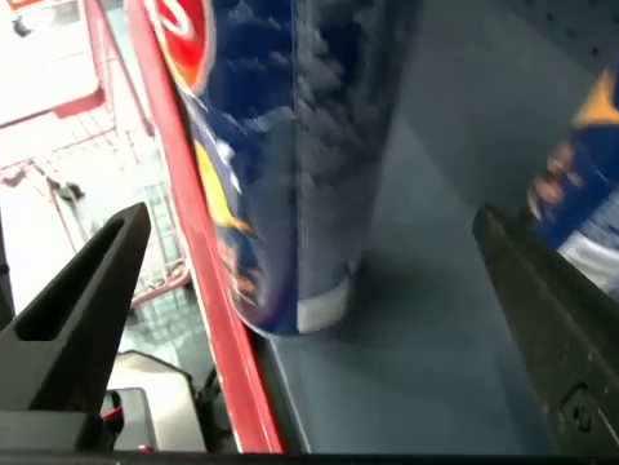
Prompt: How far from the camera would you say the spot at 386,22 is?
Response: Around 89 millimeters.

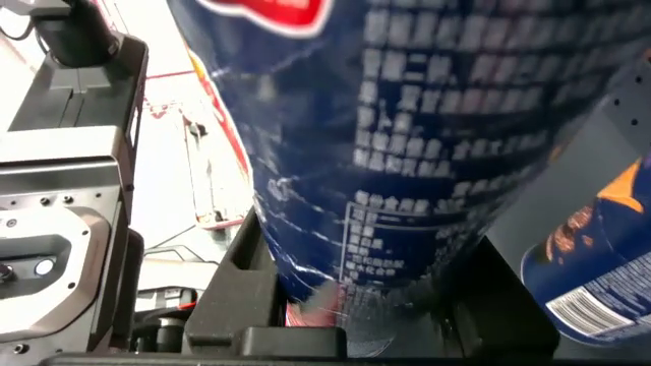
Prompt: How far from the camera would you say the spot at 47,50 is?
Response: Around 463 millimeters.

